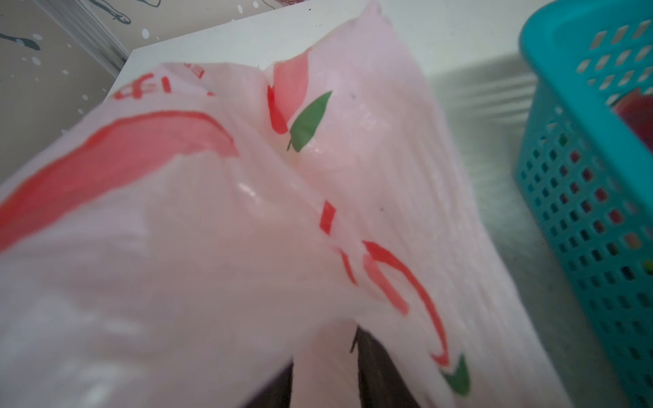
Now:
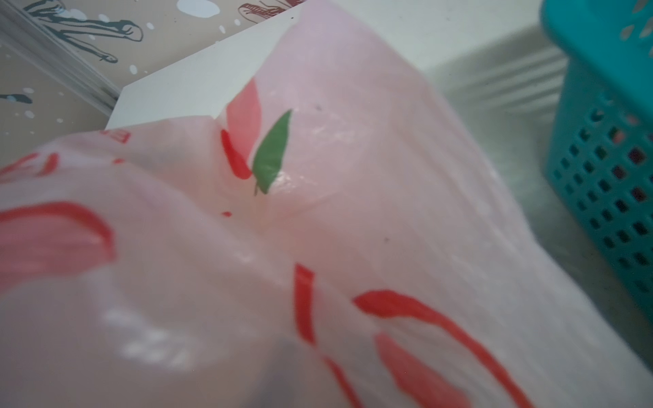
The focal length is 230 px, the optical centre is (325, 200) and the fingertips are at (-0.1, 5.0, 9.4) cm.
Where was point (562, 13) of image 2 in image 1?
[537, 46]
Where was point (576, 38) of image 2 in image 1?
[548, 70]
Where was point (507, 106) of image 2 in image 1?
[492, 117]
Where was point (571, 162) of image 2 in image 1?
[534, 168]
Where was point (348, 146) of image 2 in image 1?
[367, 132]
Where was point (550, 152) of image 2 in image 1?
[519, 160]
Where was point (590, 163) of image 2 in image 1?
[551, 174]
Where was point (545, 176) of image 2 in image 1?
[514, 179]
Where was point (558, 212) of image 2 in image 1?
[520, 208]
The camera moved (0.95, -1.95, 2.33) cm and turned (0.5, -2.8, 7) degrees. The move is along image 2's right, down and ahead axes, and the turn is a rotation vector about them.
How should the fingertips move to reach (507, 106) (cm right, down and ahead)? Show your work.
Same point in image 1: (492, 117)
Lens distortion: small
With the camera's turn undone = (492, 117) rotated by (-0.5, 2.8, -7) degrees = (497, 95)
Shift in y = 95 - 106 = -11 px
Pixels from centre = 95 - 200 = -105 px
Depth = (focal length * move down - pixels from centre * move ahead) / shift = (230 * (-1.95) - (-105) * 2.33) / (-11) = (-448.5 - (-244.65)) / (-11) = -203.85 / (-11) = 18.5 cm
Right of the camera: about 14.8 cm
Down from the camera: about -7.1 cm
From the fingertips = (right, down, depth) - fingertips = (14.8, -7.1, 18.5) - (-0.1, 5.0, 9.4) = (14.9, -12.1, 9.1) cm
If I closed now, would that point be between the fingertips? no
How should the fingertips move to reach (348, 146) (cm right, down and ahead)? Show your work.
Same point in image 1: (367, 132)
Lens distortion: small, but non-square pixels can throw off triangulation
Depth: about 15.5 cm
Right of the camera: about 1.5 cm
Down from the camera: about -3.4 cm
From the fingertips = (right, down, depth) - fingertips = (1.5, -3.4, 15.5) - (-0.1, 5.0, 9.4) = (1.6, -8.4, 6.1) cm
If I closed now, would that point be between the fingertips? no
